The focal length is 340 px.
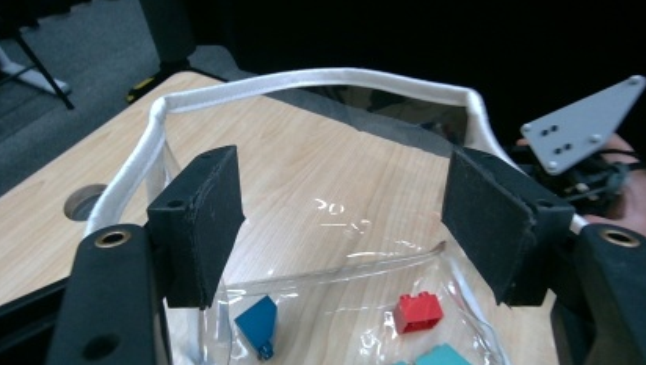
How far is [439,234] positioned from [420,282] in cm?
6.4

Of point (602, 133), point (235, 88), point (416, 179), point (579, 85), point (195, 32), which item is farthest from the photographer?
point (195, 32)

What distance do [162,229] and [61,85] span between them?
1.867 meters

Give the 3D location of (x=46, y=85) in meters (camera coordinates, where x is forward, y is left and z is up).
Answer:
(1.508, 1.236, 0.434)

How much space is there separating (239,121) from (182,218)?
40.2cm

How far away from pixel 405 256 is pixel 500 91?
0.736 meters

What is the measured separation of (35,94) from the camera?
152.2 cm

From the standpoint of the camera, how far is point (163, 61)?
146.8cm

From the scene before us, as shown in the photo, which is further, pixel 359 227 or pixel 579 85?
pixel 579 85

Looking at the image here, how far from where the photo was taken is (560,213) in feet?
0.239

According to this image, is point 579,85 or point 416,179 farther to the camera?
point 579,85

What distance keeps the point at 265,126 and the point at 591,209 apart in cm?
35.7

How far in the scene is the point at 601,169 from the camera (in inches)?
9.99

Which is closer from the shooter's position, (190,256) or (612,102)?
(190,256)

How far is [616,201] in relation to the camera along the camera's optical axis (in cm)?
27.4

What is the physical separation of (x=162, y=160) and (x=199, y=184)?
0.269ft

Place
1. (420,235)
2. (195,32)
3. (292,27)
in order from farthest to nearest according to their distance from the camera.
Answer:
(195,32) → (292,27) → (420,235)

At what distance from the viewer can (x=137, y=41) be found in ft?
6.149

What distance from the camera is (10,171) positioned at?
123.0 cm

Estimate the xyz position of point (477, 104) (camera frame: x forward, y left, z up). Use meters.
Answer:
(0.162, -0.074, 0.037)

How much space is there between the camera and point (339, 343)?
28.1 centimetres

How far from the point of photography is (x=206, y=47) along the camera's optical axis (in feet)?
5.601

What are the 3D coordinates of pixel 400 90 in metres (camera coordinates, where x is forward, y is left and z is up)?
(0.197, -0.045, 0.053)
